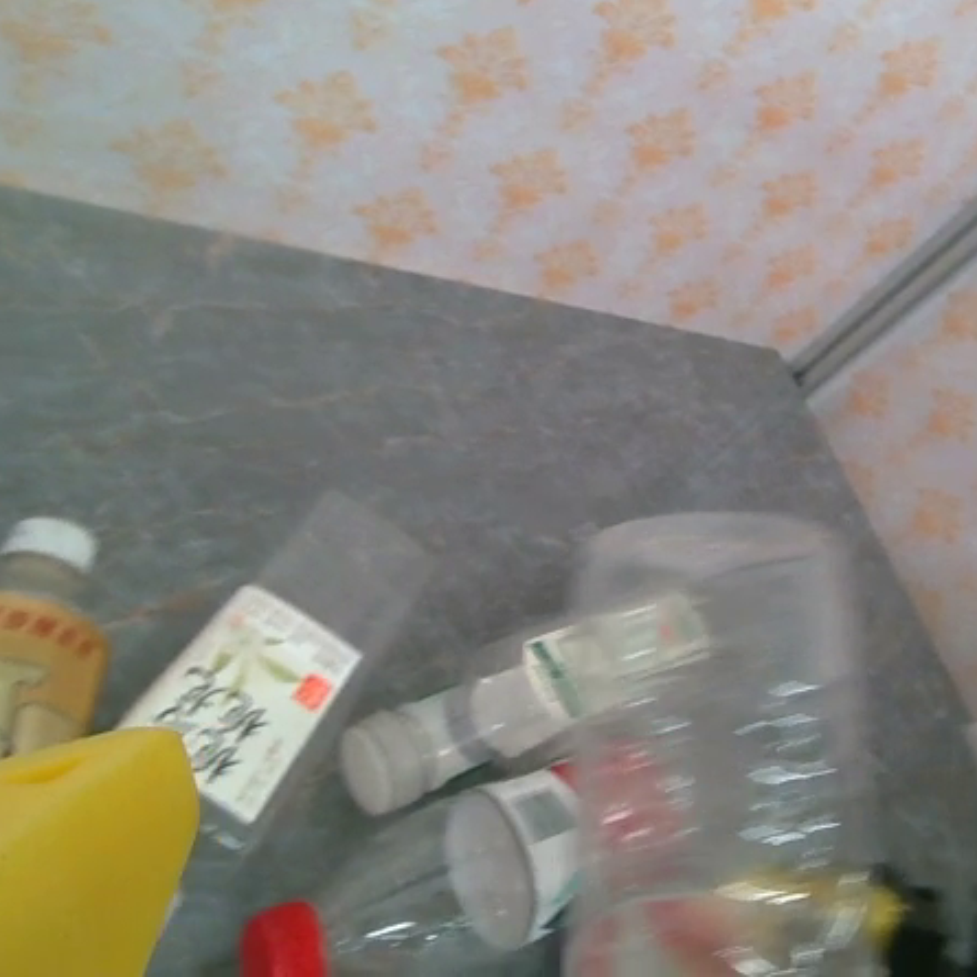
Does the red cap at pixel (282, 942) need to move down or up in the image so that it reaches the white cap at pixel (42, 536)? up
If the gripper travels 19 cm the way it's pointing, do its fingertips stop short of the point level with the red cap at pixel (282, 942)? No
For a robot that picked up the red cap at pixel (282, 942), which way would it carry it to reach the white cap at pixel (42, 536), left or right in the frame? left
